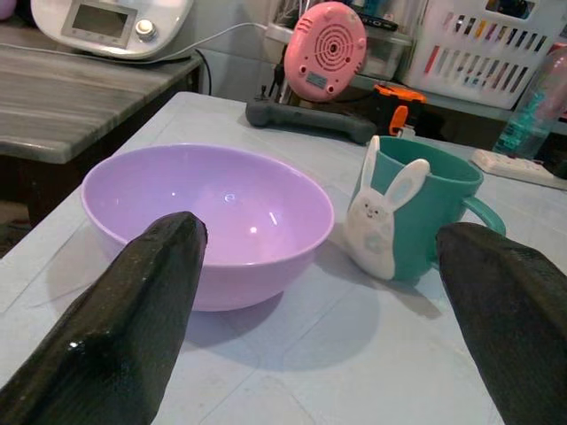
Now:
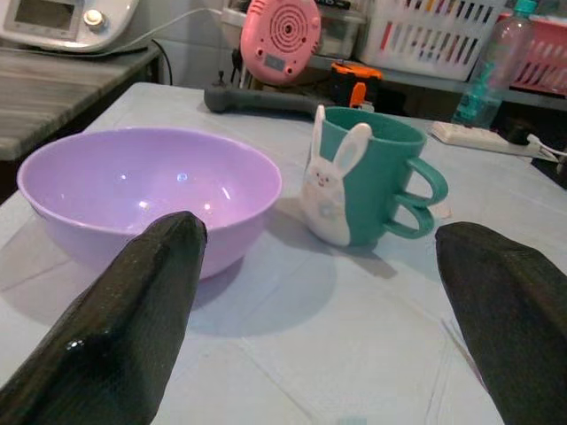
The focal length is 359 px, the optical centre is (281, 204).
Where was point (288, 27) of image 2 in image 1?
[333, 46]
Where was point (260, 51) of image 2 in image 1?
[304, 68]
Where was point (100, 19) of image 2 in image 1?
[151, 28]
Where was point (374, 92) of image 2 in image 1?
[415, 116]
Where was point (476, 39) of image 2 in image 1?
[525, 67]
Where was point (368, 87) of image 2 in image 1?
[411, 110]
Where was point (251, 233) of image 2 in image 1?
[302, 266]
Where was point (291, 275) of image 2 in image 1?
[332, 307]
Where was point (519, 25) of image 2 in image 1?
out of view
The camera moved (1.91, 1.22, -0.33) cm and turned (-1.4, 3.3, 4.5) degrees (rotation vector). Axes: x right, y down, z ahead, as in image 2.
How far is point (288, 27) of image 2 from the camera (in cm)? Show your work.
Match in image 1: (333, 46)
Lens distortion: small
Without the rotation = (333, 46) rotated by (1.4, -3.3, -4.5) degrees = (300, 34)
Parallax in x = 300 - 288 = 12 px
Pixels from centre = 300 - 281 = 19 px
Depth = (focal length * move right - pixels from centre * move ahead) / parallax = (359 * 1.91 - 19 * (-0.33)) / 12 = (685.69 - (-6.27)) / 12 = 691.96 / 12 = 57.7 cm
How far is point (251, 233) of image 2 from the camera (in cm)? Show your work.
Match in image 1: (302, 266)
Lens distortion: small
Without the rotation = (302, 266) rotated by (1.4, -3.3, -4.5) degrees = (286, 256)
Parallax in x = 286 - 251 = 35 px
Pixels from centre = 286 - 281 = 5 px
Depth = (focal length * move right - pixels from centre * move ahead) / parallax = (359 * 1.91 - 5 * (-0.33)) / 35 = (685.69 - (-1.65)) / 35 = 687.34 / 35 = 19.6 cm
